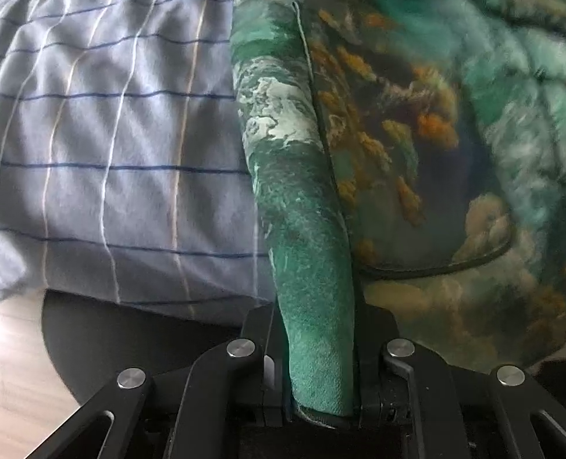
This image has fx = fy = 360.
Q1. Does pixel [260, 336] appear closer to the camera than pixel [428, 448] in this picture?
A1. no

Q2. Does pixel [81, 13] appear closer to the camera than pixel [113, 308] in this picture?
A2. no

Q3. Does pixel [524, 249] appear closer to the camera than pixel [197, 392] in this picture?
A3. no

